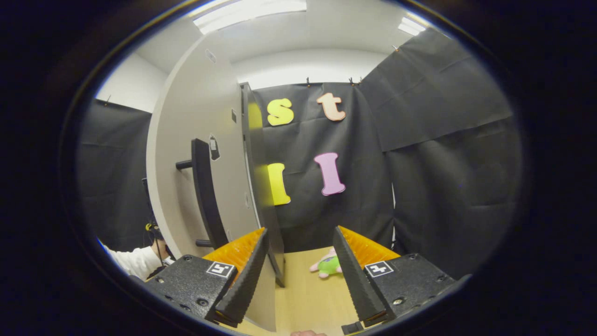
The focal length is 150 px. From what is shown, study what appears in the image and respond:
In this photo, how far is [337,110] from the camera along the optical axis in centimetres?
96.8

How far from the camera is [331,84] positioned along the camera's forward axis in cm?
101.4

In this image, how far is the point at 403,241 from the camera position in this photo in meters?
0.745

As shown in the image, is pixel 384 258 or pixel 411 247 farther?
pixel 411 247

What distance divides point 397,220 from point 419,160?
1.615 feet

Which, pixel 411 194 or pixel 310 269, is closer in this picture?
pixel 310 269

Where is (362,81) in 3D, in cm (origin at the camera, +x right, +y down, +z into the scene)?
(48.0, -78.7, 89.3)

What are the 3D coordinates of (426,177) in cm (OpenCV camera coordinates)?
(66.9, 3.6, 59.6)

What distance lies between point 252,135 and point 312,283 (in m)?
0.697

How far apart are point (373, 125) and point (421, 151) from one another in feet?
1.396

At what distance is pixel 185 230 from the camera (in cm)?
10.2

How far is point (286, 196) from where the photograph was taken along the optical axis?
0.917 metres

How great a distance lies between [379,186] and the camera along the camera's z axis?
883 millimetres

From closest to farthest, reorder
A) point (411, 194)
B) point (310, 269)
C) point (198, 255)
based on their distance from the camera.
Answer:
point (198, 255) → point (310, 269) → point (411, 194)

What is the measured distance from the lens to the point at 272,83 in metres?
1.031

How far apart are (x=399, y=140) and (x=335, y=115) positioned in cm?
46.9

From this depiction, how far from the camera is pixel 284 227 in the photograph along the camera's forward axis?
90.6 cm

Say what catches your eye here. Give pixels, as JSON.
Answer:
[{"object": "white sleeve", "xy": [135, 261]}, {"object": "wooden tabletop", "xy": [303, 304]}]
